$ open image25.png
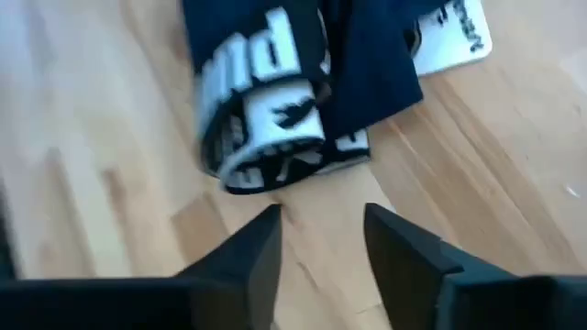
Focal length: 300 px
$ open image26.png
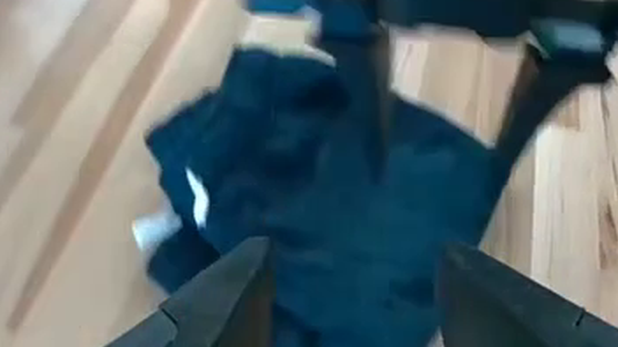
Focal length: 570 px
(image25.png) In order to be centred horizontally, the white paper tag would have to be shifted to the left.
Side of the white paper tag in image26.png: left.
